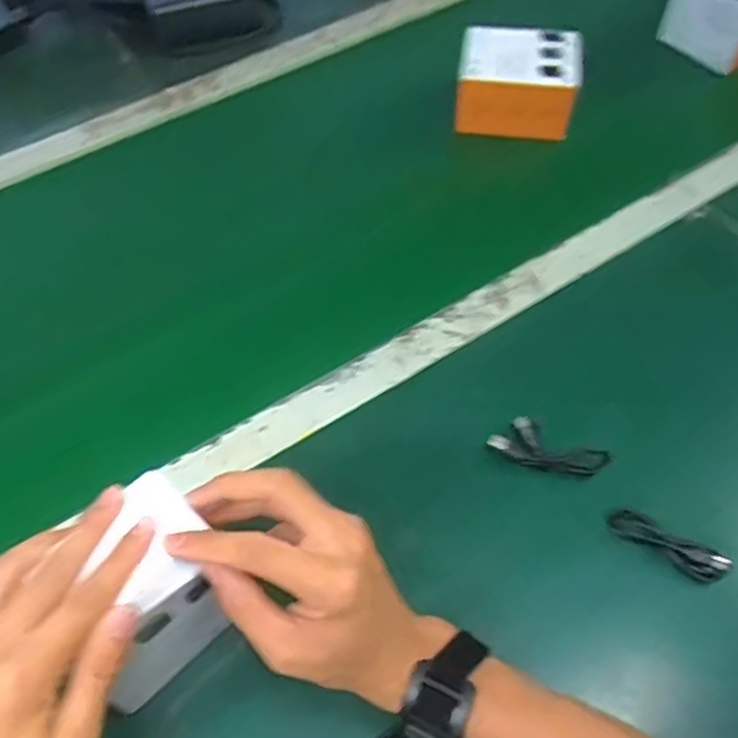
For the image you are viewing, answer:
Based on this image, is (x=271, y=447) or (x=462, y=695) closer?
(x=462, y=695)

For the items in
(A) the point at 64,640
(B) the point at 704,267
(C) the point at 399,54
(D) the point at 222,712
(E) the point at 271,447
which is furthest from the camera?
(C) the point at 399,54

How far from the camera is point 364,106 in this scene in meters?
1.028

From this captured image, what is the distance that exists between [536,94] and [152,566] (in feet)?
1.942

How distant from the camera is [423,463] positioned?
1.740 feet

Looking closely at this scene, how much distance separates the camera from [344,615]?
33.6 centimetres

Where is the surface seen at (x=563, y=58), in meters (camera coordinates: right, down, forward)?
(0.195, -0.311, 0.709)

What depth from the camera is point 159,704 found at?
0.421m

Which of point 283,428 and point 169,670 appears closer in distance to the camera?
point 169,670

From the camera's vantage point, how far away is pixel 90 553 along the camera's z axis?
0.351 m

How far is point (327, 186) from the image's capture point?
1.138 m

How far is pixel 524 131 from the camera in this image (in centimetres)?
74.2

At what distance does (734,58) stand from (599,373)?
1.322 ft

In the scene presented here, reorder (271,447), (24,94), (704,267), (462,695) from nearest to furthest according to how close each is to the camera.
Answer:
(462,695) → (271,447) → (704,267) → (24,94)

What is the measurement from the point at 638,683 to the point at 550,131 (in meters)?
0.531

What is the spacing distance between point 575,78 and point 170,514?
582mm

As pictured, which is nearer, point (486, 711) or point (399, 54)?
point (486, 711)

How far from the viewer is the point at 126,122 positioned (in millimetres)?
790

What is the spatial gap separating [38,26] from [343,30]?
37.7 cm

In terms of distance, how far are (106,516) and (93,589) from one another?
0.043 metres

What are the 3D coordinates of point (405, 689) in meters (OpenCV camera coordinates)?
(0.020, 0.175, 0.374)

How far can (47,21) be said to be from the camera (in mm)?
864

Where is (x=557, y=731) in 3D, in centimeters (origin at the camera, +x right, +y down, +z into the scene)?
(9.8, 18.8, 35.5)
